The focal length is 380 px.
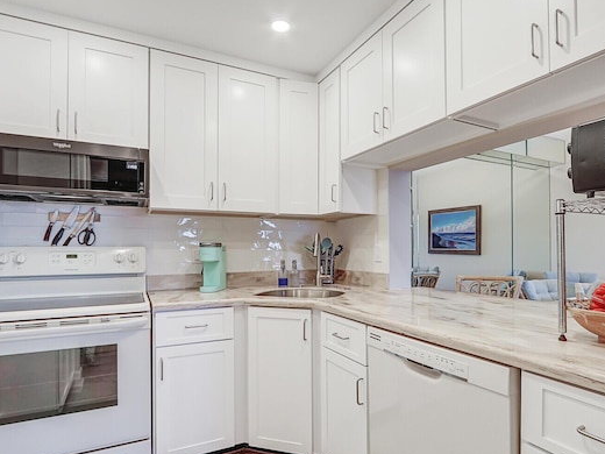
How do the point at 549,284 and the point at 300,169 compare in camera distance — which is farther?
the point at 549,284

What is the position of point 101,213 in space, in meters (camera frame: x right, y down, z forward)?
(-1.24, -0.08, 2.40)

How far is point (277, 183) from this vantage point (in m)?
2.61

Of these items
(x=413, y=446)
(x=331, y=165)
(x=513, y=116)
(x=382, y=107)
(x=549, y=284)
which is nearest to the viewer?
(x=413, y=446)

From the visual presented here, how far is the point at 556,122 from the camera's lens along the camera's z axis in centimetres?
163

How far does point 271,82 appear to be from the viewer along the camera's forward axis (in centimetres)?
263

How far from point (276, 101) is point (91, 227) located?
1.43 metres

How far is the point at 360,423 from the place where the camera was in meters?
1.64

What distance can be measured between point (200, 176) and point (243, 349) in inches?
42.6

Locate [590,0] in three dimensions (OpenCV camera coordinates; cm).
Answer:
(84, -66, 110)

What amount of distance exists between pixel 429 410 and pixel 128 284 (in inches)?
74.4

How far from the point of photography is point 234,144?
2512 millimetres

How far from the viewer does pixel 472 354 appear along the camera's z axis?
1.10 meters

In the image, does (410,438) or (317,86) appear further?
(317,86)

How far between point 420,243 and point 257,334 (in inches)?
156

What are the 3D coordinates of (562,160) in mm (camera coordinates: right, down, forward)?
(3088, -794, 4432)

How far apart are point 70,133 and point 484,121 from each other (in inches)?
83.6

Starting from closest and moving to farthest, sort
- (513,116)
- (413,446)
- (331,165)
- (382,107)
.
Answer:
1. (413,446)
2. (513,116)
3. (382,107)
4. (331,165)

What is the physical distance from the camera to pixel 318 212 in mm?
2699

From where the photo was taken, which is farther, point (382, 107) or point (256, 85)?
point (256, 85)

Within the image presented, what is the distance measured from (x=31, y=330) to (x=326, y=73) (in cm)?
221

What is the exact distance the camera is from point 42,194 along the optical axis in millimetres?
2057

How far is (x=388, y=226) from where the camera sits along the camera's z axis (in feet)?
8.25
